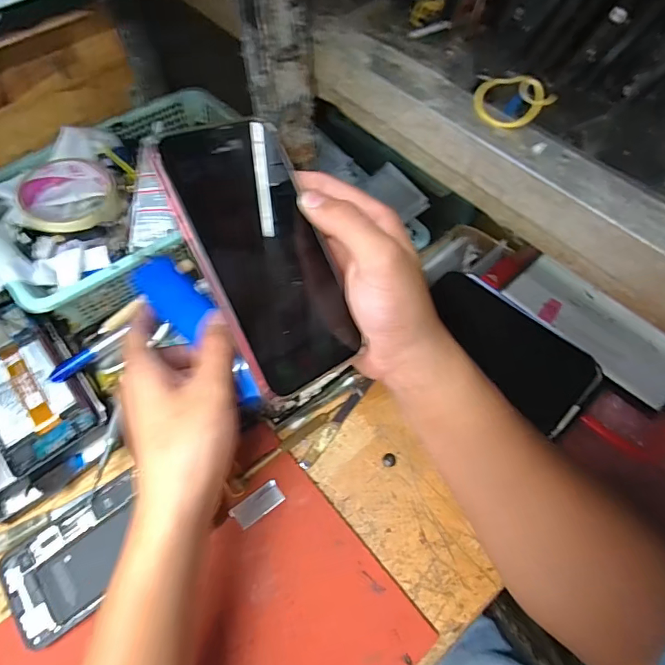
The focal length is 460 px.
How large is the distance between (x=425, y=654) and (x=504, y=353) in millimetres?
286

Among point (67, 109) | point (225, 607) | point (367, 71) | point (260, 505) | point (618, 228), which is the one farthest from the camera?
point (67, 109)

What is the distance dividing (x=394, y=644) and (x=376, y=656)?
14mm

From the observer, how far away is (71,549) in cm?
33.5

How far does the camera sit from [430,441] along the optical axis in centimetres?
30.2

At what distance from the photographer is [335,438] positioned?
38.6cm

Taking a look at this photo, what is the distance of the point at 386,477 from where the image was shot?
370mm

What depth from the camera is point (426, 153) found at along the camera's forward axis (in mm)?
263

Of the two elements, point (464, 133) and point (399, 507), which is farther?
point (399, 507)

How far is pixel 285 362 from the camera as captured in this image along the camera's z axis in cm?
25.0

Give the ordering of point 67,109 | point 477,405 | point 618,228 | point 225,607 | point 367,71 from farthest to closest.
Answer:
point 67,109
point 225,607
point 477,405
point 367,71
point 618,228

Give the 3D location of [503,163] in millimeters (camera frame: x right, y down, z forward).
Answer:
(83, -82, 223)

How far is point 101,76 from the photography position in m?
0.456

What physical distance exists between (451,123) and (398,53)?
6.6 centimetres

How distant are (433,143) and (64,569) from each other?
37.7 centimetres

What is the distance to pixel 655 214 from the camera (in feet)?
0.647

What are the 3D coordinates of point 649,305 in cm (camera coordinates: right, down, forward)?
(14.3, -1.2, 20.8)

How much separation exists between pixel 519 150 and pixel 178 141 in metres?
0.170

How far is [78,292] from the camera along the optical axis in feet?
1.281

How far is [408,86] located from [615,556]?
29.0 cm

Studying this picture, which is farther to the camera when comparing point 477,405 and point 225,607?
point 225,607

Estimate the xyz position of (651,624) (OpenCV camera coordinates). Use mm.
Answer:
(184, 168, 265)

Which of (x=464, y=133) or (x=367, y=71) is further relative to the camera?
(x=367, y=71)
